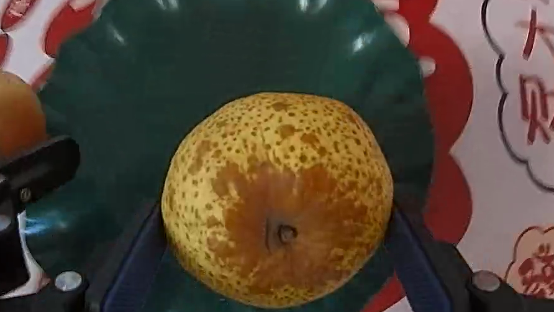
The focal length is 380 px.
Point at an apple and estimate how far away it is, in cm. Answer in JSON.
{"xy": [276, 202], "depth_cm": 9.4}
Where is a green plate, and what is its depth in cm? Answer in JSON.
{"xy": [207, 36], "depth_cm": 23.5}
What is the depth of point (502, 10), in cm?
23.1
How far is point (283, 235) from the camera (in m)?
0.094
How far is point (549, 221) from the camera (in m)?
0.167
